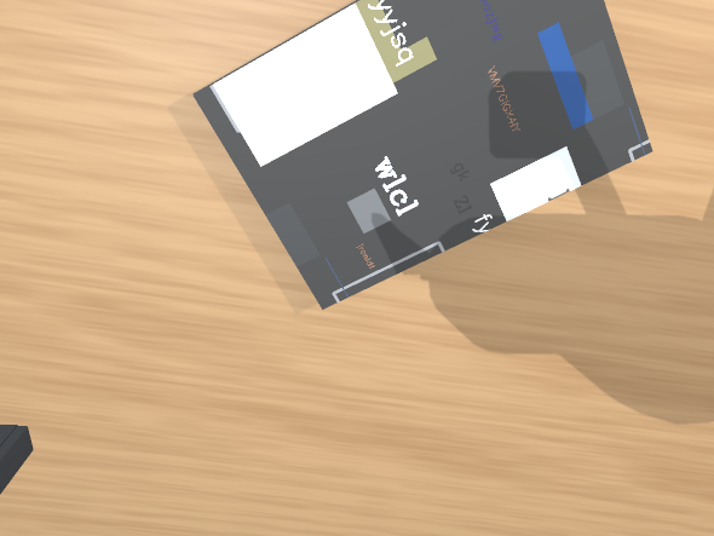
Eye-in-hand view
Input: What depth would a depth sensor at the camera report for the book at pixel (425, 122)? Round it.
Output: 34cm
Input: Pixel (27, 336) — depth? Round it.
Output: 41cm
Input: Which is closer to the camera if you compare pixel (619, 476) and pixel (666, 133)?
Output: pixel (666, 133)
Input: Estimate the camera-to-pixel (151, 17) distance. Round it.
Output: 33cm
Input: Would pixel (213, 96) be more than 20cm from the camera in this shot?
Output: yes
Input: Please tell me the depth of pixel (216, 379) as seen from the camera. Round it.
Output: 42cm
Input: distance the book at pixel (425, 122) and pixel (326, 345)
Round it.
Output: 17cm
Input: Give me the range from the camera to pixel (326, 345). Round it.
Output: 41cm
